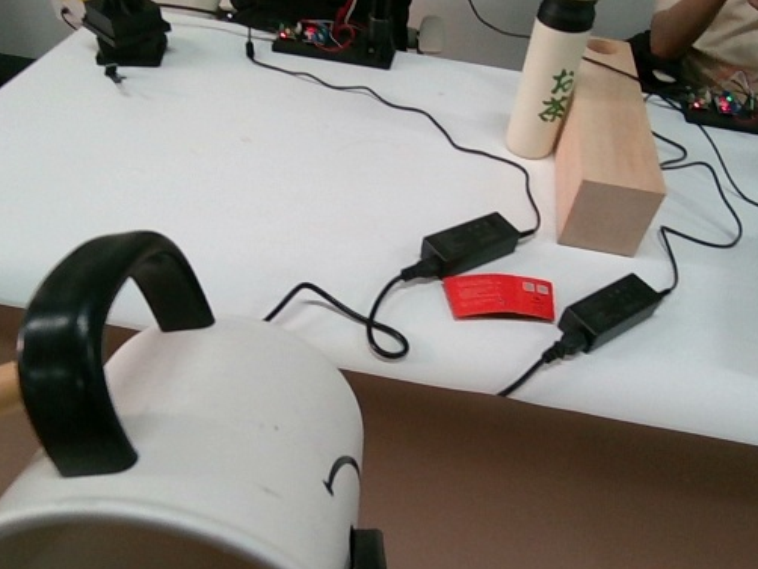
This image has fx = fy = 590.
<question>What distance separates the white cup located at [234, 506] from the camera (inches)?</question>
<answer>I'd estimate 4.3 in.</answer>
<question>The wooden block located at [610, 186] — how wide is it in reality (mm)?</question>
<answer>Somewhere near 125 mm.</answer>
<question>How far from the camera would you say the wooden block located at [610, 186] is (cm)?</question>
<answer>Looks like 62.1 cm.</answer>
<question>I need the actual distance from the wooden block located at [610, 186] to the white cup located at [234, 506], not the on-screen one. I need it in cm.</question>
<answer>approx 61.0 cm</answer>
